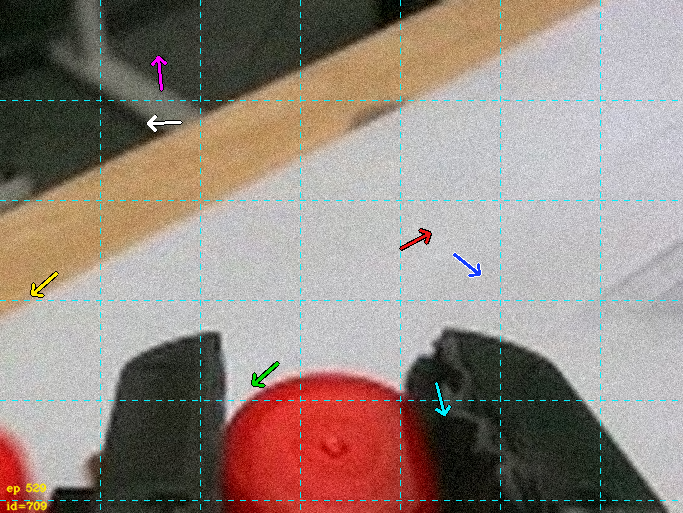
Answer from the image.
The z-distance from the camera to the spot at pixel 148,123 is 182.0 centimeters.
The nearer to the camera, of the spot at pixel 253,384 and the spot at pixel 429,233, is the spot at pixel 253,384.
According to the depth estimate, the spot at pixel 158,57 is 203.2 centimeters from the camera.
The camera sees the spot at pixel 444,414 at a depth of 9.3 centimeters.
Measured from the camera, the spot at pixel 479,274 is 46.2 centimeters away.
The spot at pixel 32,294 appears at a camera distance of 48.7 centimeters.
